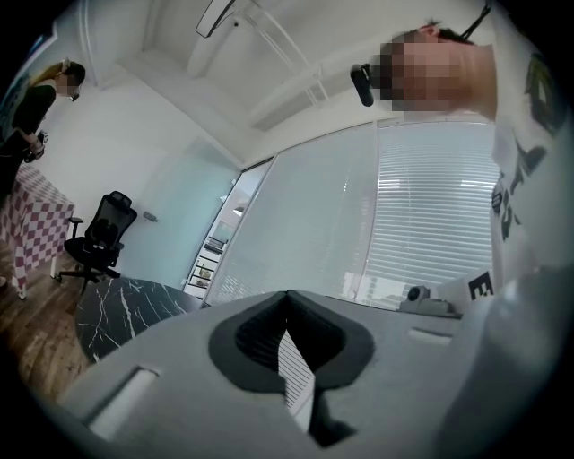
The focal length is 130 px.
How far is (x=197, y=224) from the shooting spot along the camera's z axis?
69.25 inches

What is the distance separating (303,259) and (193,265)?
1863mm

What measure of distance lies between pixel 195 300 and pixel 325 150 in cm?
150.5

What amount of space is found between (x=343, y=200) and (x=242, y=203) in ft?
7.83

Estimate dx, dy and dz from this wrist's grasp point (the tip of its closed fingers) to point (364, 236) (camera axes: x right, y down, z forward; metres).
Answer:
(0.344, -0.016, 0.458)

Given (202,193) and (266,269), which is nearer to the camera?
(266,269)

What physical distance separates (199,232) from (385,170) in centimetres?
221.0

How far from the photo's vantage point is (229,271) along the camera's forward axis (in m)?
1.05

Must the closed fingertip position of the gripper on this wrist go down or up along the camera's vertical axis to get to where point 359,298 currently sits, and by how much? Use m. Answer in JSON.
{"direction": "down", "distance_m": 0.230}

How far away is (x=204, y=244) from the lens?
6.105 ft

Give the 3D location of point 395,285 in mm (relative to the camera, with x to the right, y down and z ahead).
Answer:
(411, 218, 409)

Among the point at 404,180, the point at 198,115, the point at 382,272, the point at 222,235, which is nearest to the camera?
the point at 382,272

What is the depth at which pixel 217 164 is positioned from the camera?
1.85m

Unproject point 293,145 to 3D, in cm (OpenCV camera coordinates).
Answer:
(7.2, -92.1, 137.5)

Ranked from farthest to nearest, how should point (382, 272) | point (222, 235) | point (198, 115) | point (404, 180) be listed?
point (222, 235)
point (198, 115)
point (404, 180)
point (382, 272)

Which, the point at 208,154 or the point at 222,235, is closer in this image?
the point at 208,154

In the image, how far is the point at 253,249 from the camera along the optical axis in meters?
0.99

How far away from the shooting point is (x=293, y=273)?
0.70 meters

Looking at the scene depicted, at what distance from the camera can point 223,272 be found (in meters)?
1.08

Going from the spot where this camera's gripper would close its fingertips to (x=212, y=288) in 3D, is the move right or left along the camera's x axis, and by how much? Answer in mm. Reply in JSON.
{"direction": "left", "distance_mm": 689}

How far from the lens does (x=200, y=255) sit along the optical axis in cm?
183.0

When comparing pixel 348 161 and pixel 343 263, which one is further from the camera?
pixel 348 161

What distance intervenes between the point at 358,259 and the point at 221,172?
2.17m

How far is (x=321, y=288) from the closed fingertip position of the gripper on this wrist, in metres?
0.54

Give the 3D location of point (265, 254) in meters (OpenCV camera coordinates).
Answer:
(-0.150, 0.177, 0.898)

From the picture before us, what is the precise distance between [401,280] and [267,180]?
1.33 meters

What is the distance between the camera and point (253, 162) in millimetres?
1913
